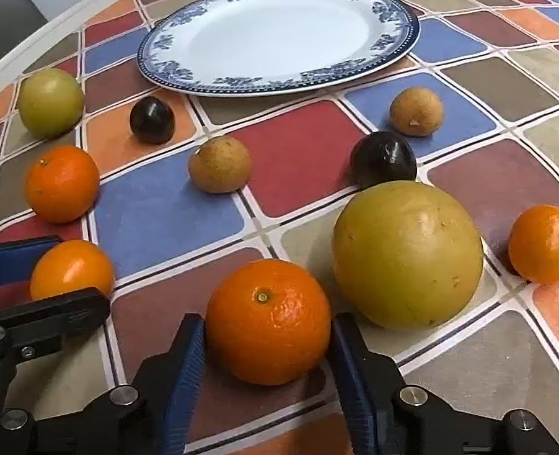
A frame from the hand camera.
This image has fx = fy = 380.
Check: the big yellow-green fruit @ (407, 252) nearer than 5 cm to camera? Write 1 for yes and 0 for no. 0
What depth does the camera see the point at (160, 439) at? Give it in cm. 6.6 cm
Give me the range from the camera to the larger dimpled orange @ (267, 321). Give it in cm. 10.3 cm
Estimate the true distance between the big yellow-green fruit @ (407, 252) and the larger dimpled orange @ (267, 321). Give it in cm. 4.3 cm
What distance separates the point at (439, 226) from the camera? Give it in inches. 4.0 in
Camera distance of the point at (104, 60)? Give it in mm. 295 mm
